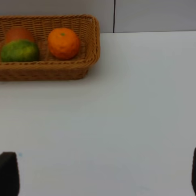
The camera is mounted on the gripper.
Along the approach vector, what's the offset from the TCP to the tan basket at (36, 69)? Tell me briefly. 14.5 inches more.
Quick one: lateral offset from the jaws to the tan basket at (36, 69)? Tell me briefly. Best guess: 4.8 inches to the left.
